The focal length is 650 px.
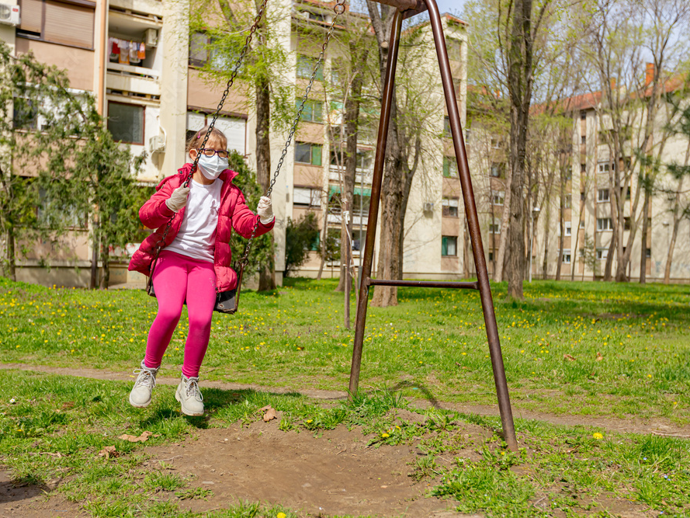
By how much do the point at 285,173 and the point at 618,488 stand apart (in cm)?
2824

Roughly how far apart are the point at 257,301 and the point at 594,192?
4455 centimetres

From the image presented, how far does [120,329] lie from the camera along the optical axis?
9826 mm

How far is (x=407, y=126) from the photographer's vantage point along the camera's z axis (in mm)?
24310

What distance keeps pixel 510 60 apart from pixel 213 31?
8047mm

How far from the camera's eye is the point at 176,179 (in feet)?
14.8

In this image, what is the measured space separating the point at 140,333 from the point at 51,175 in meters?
10.5

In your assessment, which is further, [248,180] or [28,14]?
[28,14]

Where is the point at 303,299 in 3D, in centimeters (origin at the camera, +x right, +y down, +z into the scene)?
(-111, 109, 1763)

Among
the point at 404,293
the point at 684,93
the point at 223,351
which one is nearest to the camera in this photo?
the point at 223,351

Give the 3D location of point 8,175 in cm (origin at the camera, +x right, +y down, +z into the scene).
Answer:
(-902, -222, 1744)

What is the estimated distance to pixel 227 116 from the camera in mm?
24601

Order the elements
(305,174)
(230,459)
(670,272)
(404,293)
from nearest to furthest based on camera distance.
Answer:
(230,459) < (404,293) < (305,174) < (670,272)

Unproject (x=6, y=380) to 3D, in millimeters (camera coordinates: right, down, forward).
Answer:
(-3212, 1157, 6182)

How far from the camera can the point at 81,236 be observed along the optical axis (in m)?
20.2

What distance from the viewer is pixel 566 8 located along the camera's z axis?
1691cm

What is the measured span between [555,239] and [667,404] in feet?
171

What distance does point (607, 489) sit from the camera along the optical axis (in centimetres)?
334

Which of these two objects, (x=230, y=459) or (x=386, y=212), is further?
(x=386, y=212)

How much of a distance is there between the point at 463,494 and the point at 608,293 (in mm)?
22370

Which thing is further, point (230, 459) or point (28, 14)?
point (28, 14)

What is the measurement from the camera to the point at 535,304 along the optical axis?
52.2 feet

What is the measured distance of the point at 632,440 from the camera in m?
4.14
